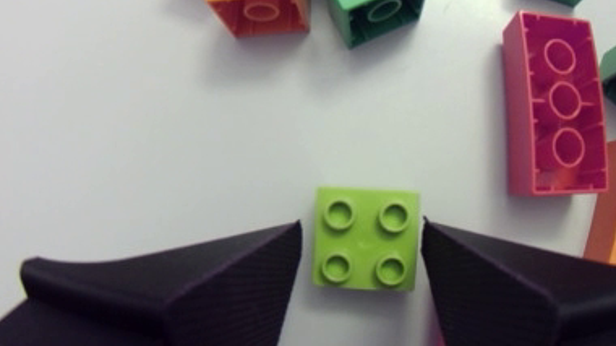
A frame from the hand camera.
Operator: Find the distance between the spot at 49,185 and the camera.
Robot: Its depth is about 15.3 cm.
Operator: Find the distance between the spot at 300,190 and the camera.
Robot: Its depth is about 13.1 cm.
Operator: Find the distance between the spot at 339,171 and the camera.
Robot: Its depth is about 13.0 cm.
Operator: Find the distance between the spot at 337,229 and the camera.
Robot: Its depth is about 11.1 cm.
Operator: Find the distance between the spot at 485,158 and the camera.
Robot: Its depth is about 12.1 cm.
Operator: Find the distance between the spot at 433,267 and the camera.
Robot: Its depth is about 11.9 cm.
